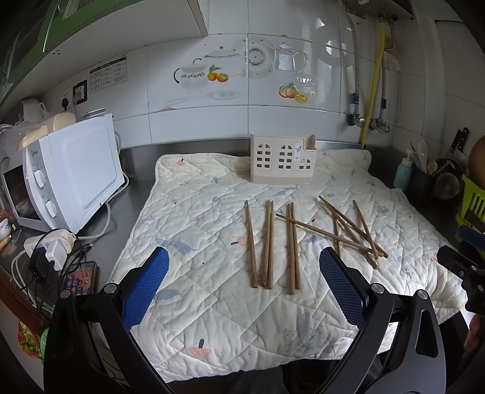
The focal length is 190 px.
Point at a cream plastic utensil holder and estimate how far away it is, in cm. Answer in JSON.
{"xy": [281, 159], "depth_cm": 50.5}
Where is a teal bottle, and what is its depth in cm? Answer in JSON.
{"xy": [403, 174], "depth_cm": 50.3}
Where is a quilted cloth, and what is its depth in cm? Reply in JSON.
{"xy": [212, 303], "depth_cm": 21.9}
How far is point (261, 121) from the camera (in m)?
0.57
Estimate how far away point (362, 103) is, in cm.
54.2
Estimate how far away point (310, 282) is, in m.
0.24
